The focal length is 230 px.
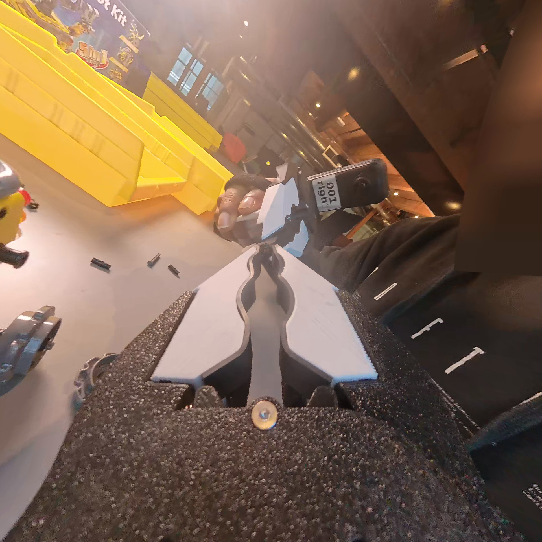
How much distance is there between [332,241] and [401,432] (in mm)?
1244

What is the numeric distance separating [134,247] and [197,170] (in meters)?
0.264

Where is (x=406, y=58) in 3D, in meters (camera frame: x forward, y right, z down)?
(3.009, 1.787, -2.810)

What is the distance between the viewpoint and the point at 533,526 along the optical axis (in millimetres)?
143

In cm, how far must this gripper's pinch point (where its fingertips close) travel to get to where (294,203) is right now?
7.7

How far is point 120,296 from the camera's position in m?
0.209

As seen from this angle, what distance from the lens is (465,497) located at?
4.3cm

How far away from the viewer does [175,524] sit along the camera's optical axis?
38mm

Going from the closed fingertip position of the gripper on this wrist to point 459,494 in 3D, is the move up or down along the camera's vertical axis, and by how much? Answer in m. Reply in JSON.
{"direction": "down", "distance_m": 0.057}

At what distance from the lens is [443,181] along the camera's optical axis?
404.8cm

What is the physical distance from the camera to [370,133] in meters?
4.139

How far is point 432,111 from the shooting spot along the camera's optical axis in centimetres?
333.2

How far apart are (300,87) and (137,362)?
18.970ft

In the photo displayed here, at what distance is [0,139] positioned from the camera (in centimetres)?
25.8

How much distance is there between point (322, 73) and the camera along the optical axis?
147.72 inches

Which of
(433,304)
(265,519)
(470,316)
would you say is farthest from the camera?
(433,304)

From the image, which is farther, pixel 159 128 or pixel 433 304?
pixel 159 128

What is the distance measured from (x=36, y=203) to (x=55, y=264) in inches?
3.06

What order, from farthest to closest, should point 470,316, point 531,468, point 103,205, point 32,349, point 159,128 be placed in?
point 159,128 → point 103,205 → point 470,316 → point 531,468 → point 32,349

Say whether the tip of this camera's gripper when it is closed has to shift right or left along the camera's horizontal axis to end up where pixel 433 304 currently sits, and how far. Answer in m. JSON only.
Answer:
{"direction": "right", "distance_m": 0.191}

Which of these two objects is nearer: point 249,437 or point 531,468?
point 249,437

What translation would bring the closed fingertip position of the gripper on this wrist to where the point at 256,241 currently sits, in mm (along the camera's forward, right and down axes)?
(1, -10, -6)

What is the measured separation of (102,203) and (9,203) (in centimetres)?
26.4

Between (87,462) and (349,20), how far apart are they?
4410mm

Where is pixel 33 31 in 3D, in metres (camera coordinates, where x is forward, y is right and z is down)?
(0.348, -0.364, -0.367)

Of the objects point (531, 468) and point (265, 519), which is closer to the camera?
point (265, 519)

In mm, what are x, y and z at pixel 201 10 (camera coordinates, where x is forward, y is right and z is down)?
(2725, -837, -3124)
